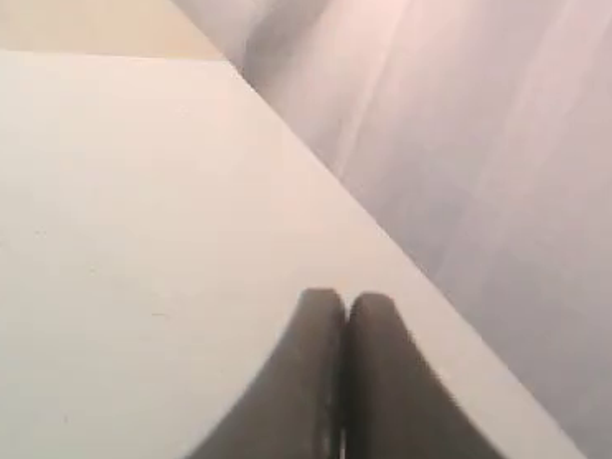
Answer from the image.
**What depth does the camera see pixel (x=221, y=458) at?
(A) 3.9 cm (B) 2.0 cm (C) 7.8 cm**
C

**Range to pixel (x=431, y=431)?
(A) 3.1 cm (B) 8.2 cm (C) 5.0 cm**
B

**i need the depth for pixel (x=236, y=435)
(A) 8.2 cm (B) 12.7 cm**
A

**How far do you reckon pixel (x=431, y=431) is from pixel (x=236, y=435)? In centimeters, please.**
1.9 cm.

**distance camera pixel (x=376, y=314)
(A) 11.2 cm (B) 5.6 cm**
A

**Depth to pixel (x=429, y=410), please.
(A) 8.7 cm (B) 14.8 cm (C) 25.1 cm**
A

